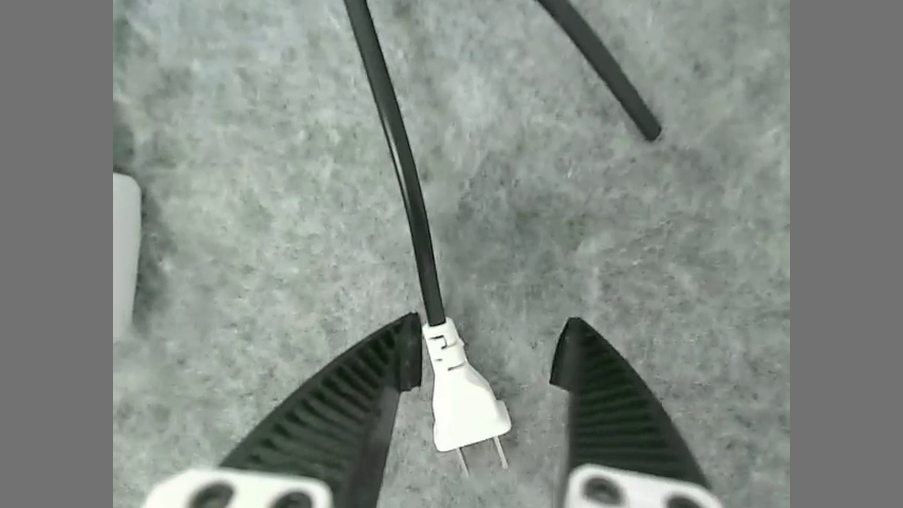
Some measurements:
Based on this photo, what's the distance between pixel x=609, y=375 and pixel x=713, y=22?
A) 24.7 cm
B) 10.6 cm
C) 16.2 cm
B) 10.6 cm
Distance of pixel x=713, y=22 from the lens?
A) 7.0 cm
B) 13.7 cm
B) 13.7 cm
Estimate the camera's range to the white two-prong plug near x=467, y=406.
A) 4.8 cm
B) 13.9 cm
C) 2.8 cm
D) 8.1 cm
B) 13.9 cm
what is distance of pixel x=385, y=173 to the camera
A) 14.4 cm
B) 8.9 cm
A) 14.4 cm
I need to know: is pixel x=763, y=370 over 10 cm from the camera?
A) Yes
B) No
A) Yes
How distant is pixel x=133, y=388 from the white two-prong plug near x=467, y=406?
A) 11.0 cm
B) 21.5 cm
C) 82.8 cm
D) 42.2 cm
A) 11.0 cm
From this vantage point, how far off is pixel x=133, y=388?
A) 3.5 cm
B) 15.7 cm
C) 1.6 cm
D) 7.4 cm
B) 15.7 cm
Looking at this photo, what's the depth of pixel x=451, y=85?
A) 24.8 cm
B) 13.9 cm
B) 13.9 cm
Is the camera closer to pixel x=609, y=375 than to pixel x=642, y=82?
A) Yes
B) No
A) Yes
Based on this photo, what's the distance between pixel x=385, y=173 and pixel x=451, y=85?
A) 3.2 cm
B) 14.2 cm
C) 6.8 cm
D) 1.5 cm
A) 3.2 cm
